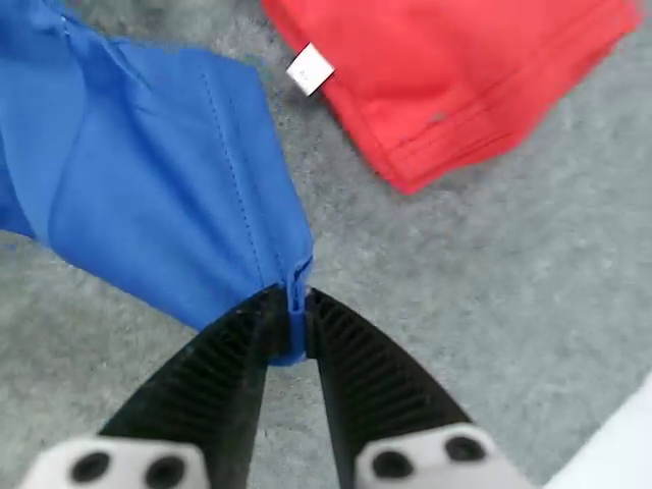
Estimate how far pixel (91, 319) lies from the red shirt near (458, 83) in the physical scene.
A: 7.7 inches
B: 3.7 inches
A: 7.7 inches
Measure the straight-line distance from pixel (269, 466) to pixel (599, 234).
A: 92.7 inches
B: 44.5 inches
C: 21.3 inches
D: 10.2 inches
D: 10.2 inches
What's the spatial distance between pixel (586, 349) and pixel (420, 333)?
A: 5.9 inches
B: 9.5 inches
A: 5.9 inches
